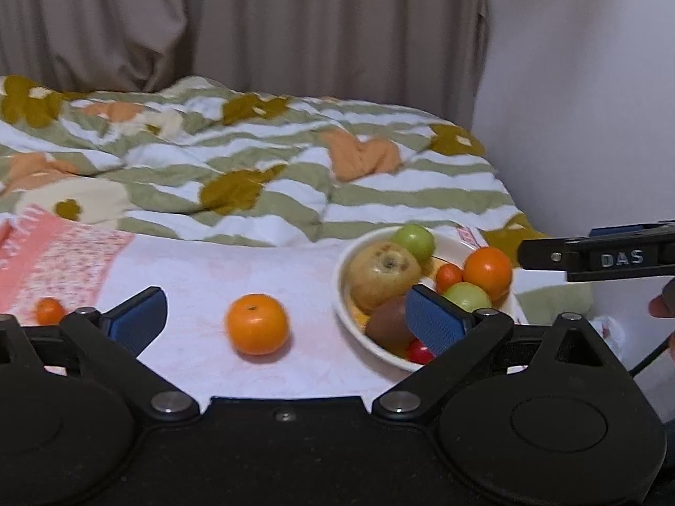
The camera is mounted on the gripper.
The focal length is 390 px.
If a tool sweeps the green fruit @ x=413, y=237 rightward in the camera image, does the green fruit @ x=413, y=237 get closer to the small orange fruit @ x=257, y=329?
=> no
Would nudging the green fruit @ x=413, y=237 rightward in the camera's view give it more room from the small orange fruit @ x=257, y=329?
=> yes
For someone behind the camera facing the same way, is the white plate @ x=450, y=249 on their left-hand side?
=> no
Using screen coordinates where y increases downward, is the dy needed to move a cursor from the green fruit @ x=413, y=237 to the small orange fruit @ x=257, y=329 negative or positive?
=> positive
